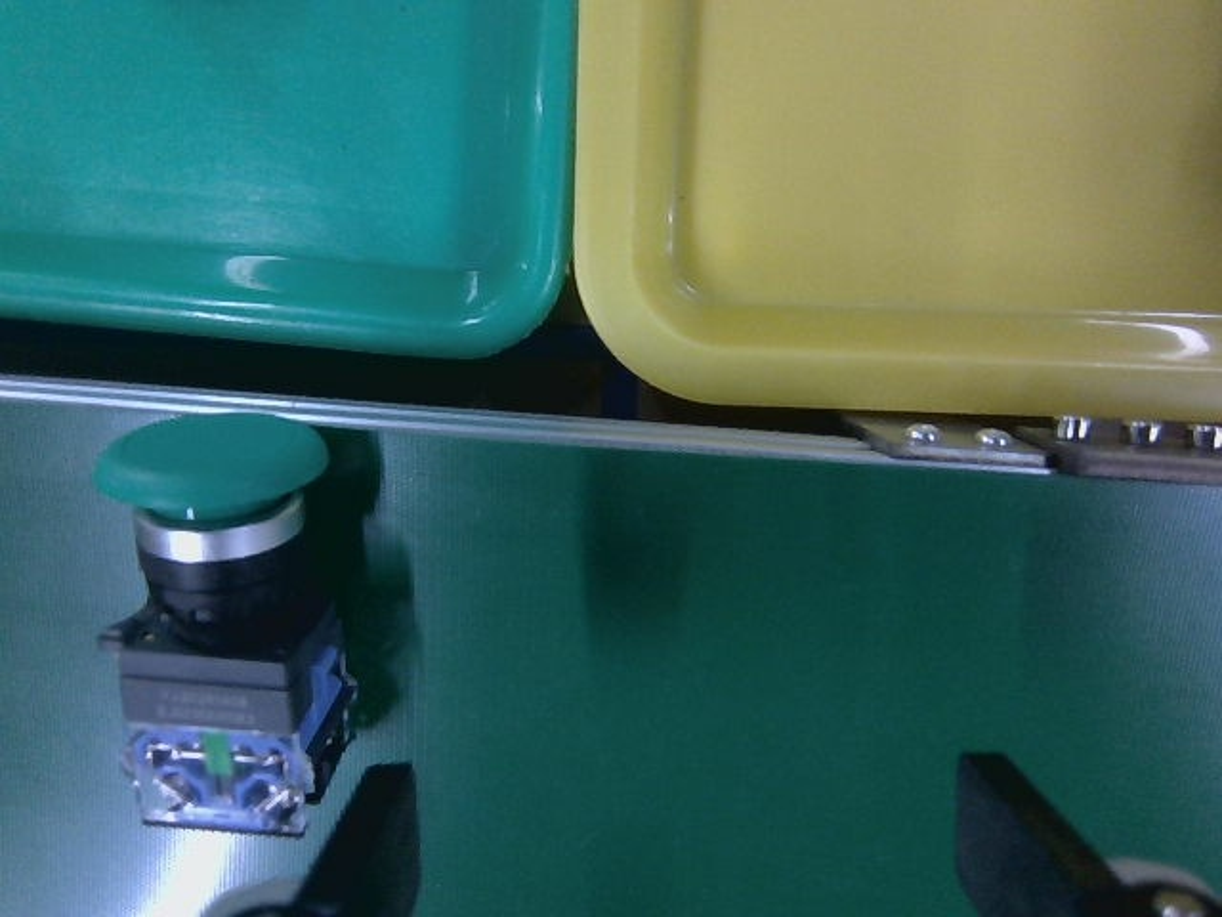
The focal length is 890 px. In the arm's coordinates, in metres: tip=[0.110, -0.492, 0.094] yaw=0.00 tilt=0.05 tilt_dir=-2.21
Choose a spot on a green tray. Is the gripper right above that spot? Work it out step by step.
Green tray: pixel (291, 172)
Where the gripper would land: (674, 704)
Offset right in the image ~ -0.096 m
Offset up in the image ~ 0.123 m
Image right, in the arm's axes = (cos(yaw), sin(yaw)) = (cos(0.00), sin(0.00)) = (1.000, 0.000)
Image up, in the arm's axes = (-sin(yaw), cos(yaw)) = (0.000, 1.000)
Move = offset right * image right + offset up * image up = -0.096 * (1.000, 0.000) + 0.123 * (0.000, 1.000) = (-0.096, 0.123) m
Goal = tip + move = (0.110, -0.492) + (-0.096, 0.123) = (0.014, -0.369) m
Distance to move = sqrt((-0.096)**2 + 0.123**2) = 0.156 m
Lined up (within 0.02 m)? 0.156 >= 0.02, so no
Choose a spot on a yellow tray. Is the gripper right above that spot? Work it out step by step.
Yellow tray: pixel (898, 205)
Where the gripper would land: (674, 704)
Offset right in the image ~ 0.063 m
Offset up in the image ~ 0.110 m
Image right, in the arm's axes = (cos(yaw), sin(yaw)) = (cos(0.00), sin(0.00)) = (1.000, 0.000)
Image up, in the arm's axes = (-sin(yaw), cos(yaw)) = (0.000, 1.000)
Move = offset right * image right + offset up * image up = 0.063 * (1.000, 0.000) + 0.110 * (0.000, 1.000) = (0.063, 0.110) m
Goal = tip + move = (0.110, -0.492) + (0.063, 0.110) = (0.173, -0.382) m
Distance to move = sqrt(0.063**2 + 0.110**2) = 0.127 m
Lined up (within 0.02 m)? 0.127 >= 0.02, so no
